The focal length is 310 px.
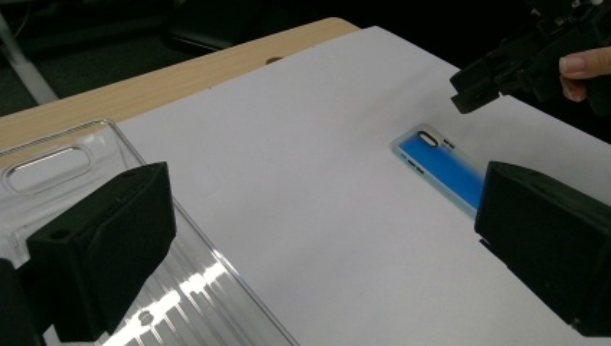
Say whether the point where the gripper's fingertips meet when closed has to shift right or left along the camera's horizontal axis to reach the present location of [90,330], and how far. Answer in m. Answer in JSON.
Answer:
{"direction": "left", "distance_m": 0.051}

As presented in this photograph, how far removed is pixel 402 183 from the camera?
349 millimetres

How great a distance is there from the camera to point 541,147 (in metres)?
0.441

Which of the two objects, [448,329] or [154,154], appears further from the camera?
[154,154]

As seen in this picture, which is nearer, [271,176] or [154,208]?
[154,208]

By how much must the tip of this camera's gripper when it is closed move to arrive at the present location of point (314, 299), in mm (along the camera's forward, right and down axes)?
(138, -2, 99)

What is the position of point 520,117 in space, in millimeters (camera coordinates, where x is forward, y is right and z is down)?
(487, 338, -88)

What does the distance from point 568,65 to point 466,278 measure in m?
0.203

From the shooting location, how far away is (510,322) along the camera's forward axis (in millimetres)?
264

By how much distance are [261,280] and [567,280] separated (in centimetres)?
21.7

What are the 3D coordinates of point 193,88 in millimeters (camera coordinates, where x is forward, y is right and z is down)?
(429, -153, -116)

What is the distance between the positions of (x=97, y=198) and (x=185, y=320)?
7.34 inches

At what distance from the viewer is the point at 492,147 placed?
0.422m

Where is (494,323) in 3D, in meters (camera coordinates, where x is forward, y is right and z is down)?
(0.261, 0.159, 0.126)

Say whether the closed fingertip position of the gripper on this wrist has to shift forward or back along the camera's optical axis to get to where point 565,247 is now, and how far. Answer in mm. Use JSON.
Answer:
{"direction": "back", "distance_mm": 46}

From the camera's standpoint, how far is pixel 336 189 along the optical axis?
328 mm

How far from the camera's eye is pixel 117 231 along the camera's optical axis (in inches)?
2.53

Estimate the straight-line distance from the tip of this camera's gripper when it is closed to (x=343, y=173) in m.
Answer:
0.235

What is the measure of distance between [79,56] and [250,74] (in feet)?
4.645

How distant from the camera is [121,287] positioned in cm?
6.6

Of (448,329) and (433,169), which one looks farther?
(433,169)

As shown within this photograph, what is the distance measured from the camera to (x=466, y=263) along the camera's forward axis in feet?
0.968

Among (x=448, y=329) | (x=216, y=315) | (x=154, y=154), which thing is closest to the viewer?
(x=216, y=315)

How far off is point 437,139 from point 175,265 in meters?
0.344

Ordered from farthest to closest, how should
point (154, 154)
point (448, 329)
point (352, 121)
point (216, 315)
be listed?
point (352, 121)
point (154, 154)
point (448, 329)
point (216, 315)

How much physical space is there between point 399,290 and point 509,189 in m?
0.213

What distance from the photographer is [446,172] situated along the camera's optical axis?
37.2 cm
